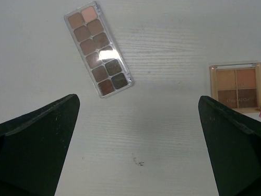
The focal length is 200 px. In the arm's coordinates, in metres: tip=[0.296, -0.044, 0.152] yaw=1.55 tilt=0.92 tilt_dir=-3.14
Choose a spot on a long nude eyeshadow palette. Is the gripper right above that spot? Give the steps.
Long nude eyeshadow palette: at (98, 49)
Where the gripper would land: (144, 92)
Error right in the image ≈ -0.065 m
Error up in the image ≈ 0.059 m
Image right, in the arm's axes = (cos(yaw), sin(yaw)) = (cos(1.55), sin(1.55)) = (0.021, 1.000)
Image up, in the arm's axes = (-sin(yaw), cos(yaw)) = (-1.000, 0.021)
Move = error right × image right + error up × image up = -0.065 × (0.021, 1.000) + 0.059 × (-1.000, 0.021) = (-0.060, -0.064) m
Goal = tip + move = (0.296, -0.044) + (-0.060, -0.064) = (0.236, -0.108) m
Length of the move = √((-0.060)² + (-0.064)²) = 0.088 m
Lined up (within 0.02 m)? 0.088 ≥ 0.02, so no
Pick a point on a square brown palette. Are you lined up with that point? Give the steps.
Square brown palette: at (236, 87)
Where the gripper would land: (144, 92)
Error right in the image ≈ 0.124 m
Error up in the image ≈ 0.008 m
Image right, in the arm's axes = (cos(yaw), sin(yaw)) = (cos(1.55), sin(1.55)) = (0.021, 1.000)
Image up, in the arm's axes = (-sin(yaw), cos(yaw)) = (-1.000, 0.021)
Move = error right × image right + error up × image up = 0.124 × (0.021, 1.000) + 0.008 × (-1.000, 0.021) = (-0.005, 0.124) m
Goal = tip + move = (0.296, -0.044) + (-0.005, 0.124) = (0.291, 0.080) m
Length of the move = √((-0.005)² + 0.124²) = 0.124 m
Lined up (within 0.02 m)? 0.124 ≥ 0.02, so no
